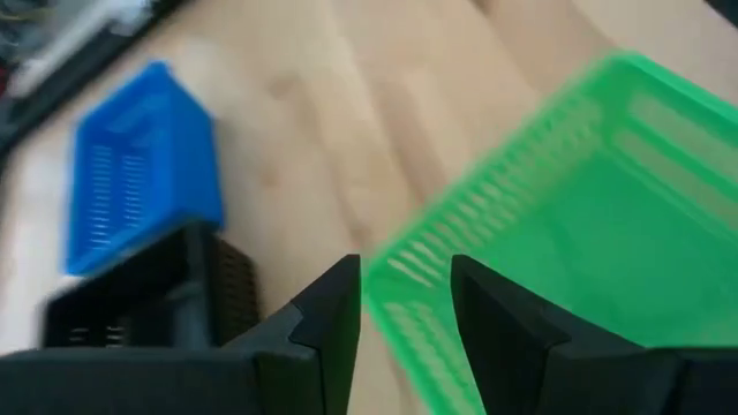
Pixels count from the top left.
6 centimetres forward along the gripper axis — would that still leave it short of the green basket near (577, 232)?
yes
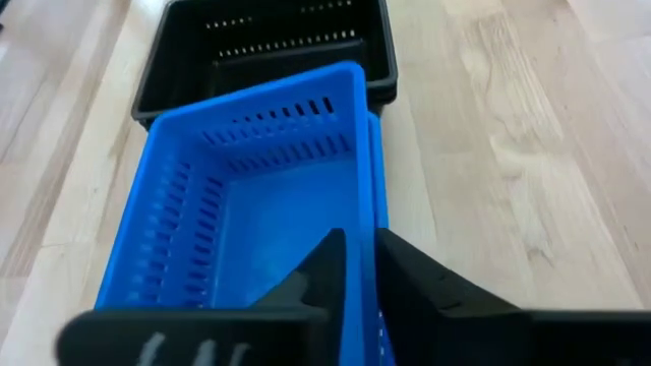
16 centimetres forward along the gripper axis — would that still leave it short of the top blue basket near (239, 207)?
no
